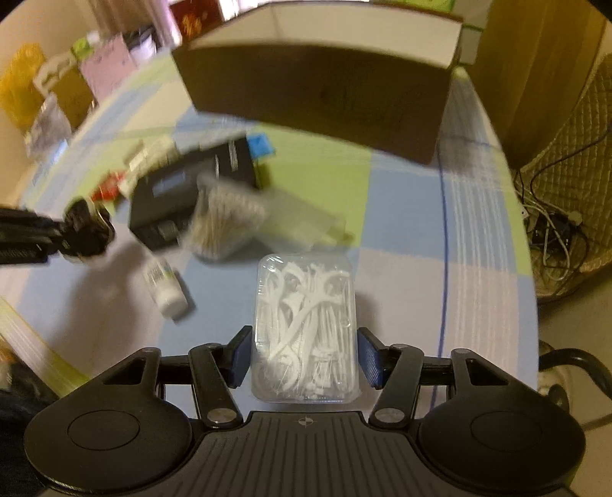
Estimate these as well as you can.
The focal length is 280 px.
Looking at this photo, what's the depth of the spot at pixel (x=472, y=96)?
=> Roughly 12.4 in
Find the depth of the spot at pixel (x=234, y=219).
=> Roughly 7.7 in
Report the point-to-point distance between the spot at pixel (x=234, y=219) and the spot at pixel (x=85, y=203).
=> Roughly 6.1 in
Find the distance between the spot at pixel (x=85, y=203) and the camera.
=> Roughly 8.0 in
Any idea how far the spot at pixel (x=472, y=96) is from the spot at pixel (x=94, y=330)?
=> Roughly 22.1 in
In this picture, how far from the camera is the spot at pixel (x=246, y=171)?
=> Roughly 8.8 in
